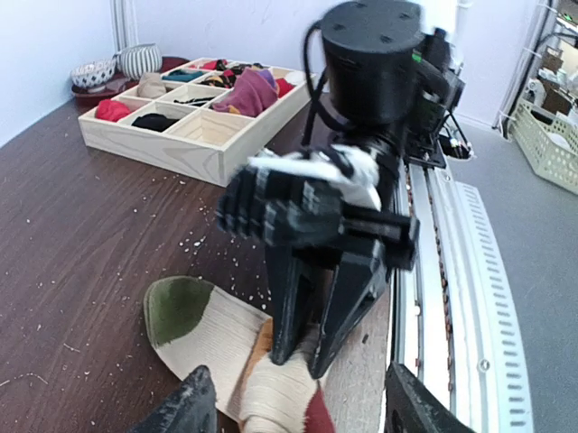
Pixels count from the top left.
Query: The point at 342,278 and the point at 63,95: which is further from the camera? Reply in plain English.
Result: Between the point at 342,278 and the point at 63,95, the more distant from the lens is the point at 63,95.
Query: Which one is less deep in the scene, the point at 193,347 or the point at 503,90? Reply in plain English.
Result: Of the point at 193,347 and the point at 503,90, the one in front from the camera's view is the point at 193,347.
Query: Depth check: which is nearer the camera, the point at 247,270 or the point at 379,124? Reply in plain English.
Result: Looking at the point at 247,270 and the point at 379,124, the camera sits closer to the point at 379,124.
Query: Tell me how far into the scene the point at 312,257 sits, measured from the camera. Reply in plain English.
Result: The depth of the point at 312,257 is 187 millimeters.
